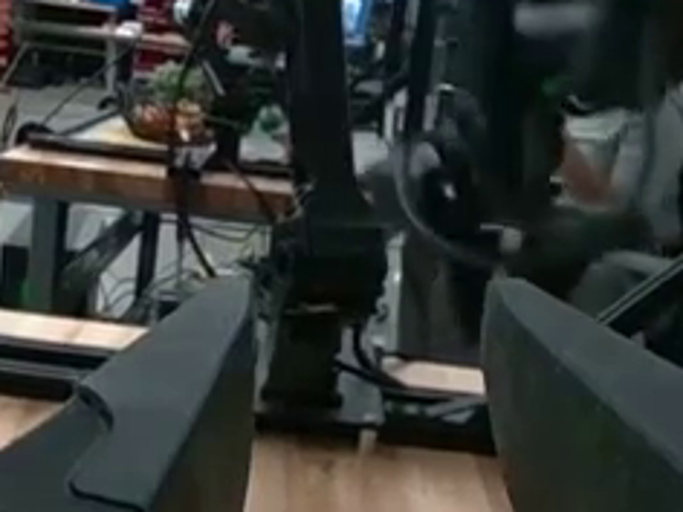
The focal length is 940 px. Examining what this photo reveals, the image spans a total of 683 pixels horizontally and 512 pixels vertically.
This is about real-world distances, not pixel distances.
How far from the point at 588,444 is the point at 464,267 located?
0.596 metres

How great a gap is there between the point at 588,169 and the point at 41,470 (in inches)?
19.77

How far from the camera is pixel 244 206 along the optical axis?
5.646 ft

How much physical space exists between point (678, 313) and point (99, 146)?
1.422 m

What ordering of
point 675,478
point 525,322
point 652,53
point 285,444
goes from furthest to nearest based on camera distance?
point 285,444 → point 652,53 → point 525,322 → point 675,478

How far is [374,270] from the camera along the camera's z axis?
702 mm

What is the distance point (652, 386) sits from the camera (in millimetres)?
79

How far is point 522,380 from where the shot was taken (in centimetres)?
9.4

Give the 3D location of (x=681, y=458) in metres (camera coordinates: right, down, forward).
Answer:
(0.024, 0.014, 0.068)

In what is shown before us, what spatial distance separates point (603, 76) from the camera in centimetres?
52.6

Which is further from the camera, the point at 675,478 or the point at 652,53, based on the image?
the point at 652,53

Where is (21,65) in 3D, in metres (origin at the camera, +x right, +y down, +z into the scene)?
(-1.950, -1.162, 5.541)

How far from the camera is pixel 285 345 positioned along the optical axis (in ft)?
2.387

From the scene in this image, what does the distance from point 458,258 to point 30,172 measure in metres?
1.252

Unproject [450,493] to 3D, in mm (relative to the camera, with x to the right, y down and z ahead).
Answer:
(74, 163, 673)

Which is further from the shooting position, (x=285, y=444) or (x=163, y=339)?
(x=285, y=444)

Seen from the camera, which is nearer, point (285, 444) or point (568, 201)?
point (568, 201)

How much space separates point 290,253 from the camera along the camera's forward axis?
698 millimetres

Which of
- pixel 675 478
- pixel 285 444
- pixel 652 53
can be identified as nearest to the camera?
pixel 675 478

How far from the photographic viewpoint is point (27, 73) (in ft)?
18.419

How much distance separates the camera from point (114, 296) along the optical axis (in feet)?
8.316

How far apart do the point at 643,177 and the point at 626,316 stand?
0.691ft
